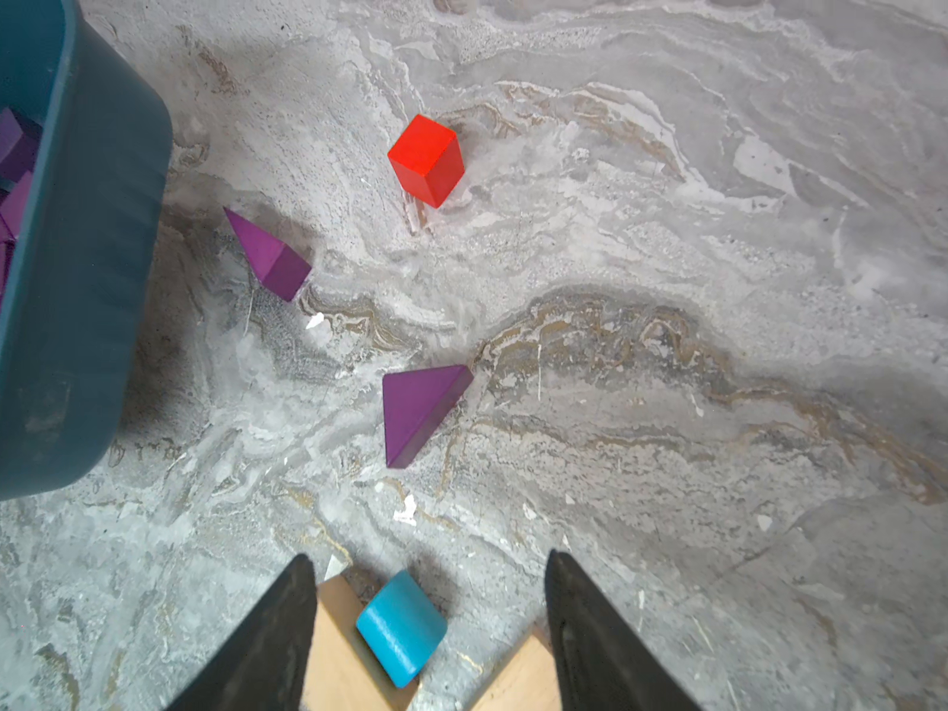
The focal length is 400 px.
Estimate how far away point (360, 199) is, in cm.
26.3
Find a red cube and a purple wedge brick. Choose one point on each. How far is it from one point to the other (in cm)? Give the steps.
Red cube: at (423, 156), depth ≈ 22.1 cm
Purple wedge brick: at (9, 141), depth ≈ 22.9 cm
Offset in the image plane ≈ 24.0 cm
Depth offset = 22.9 − 22.1 = 0.8 cm
Straight-line distance = √(offset in the image plane² + depth offset²) = √(24.0² + 0.8²) = 24.0 cm
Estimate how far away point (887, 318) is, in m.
0.173
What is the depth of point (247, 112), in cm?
31.4
